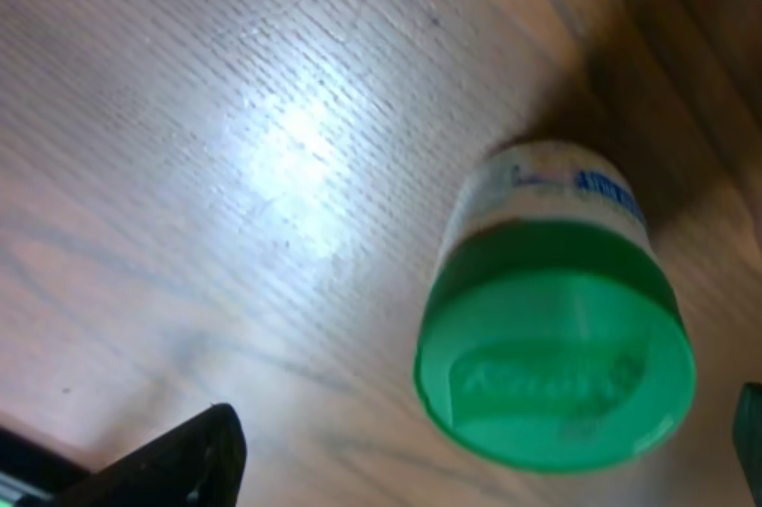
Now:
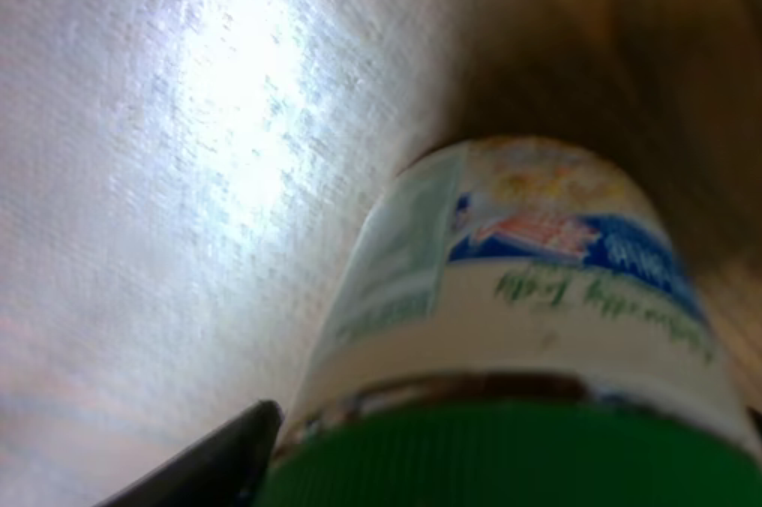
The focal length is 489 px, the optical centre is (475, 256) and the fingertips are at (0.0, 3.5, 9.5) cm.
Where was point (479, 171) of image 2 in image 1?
[524, 155]
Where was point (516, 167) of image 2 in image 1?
[542, 153]
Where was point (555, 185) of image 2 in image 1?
[562, 159]
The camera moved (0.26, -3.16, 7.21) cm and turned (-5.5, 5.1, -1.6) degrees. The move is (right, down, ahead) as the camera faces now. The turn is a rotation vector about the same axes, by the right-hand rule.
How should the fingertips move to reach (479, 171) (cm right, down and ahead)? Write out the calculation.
In image 1: (524, 155)
Lens distortion: small
Without the rotation = (524, 155) rotated by (5.5, -5.1, 1.6) degrees = (484, 106)
Shift in y = 106 - 171 = -65 px
Pixels from centre = 106 - 256 = -150 px
Depth = (focal length · move down - pixels from centre · move ahead) / shift = (489 · (-3.16) - (-150) · 7.21) / (-65) = (-1545.24 - (-1081.5)) / (-65) = -463.74 / (-65) = 7.1 cm
Right of the camera = (x - centre x) · depth / focal length = (479 - 475) · 7.1 / 489 = 0.1 cm
Down from the camera = (y - centre y) · depth / focal length = (171 - 256) · 7.1 / 489 = -1.2 cm
From the fingertips = (right, down, depth) - fingertips = (0.1, -1.2, 7.1) - (0.0, 3.5, 9.5) = (0.1, -4.7, -2.4) cm
If I closed now, would that point be between the fingertips? no
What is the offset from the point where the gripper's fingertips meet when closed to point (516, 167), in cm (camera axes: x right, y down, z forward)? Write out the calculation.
In image 1: (542, 153)
Lens distortion: small
Without the rotation = (542, 153) rotated by (5.5, -5.1, 1.6) degrees = (503, 105)
Shift in y = 105 - 167 = -62 px
Pixels from centre = 105 - 256 = -151 px
Depth = (focal length · move down - pixels from centre · move ahead) / shift = (489 · (-3.16) - (-151) · 7.21) / (-62) = (-1545.24 - (-1088.71)) / (-62) = -456.53 / (-62) = 7.4 cm
Right of the camera = (x - centre x) · depth / focal length = (516 - 475) · 7.4 / 489 = 0.6 cm
Down from the camera = (y - centre y) · depth / focal length = (167 - 256) · 7.4 / 489 = -1.3 cm
From the fingertips = (right, down, depth) - fingertips = (0.6, -1.3, 7.4) - (0.0, 3.5, 9.5) = (0.6, -4.8, -2.1) cm
If I closed now, would that point be between the fingertips? no
